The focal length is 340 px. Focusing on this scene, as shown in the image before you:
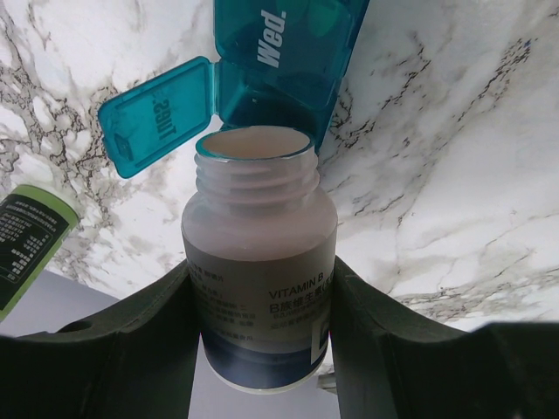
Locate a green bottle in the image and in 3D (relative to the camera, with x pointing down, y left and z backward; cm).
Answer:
[26, 240], at (1.9, 17.9, -23.7)

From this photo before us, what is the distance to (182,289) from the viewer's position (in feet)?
0.331

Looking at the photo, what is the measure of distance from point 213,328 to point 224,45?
0.087 meters

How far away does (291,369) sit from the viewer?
0.116 meters

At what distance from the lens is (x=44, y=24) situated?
0.453 ft

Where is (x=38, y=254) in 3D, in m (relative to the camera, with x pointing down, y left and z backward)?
(0.029, 0.175, -0.243)

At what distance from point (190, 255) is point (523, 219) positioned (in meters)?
0.144

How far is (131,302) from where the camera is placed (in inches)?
3.46

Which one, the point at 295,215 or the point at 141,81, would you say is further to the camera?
the point at 141,81

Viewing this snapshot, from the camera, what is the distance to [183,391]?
9.9 centimetres

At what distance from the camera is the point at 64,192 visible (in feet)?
0.815

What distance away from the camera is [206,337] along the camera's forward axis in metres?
0.119

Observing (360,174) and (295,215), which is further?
(360,174)

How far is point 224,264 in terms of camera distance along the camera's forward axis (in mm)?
94

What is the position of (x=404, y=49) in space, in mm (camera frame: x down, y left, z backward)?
(-53, -39, -108)

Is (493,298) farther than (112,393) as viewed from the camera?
Yes

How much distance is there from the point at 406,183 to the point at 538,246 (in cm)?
7.4
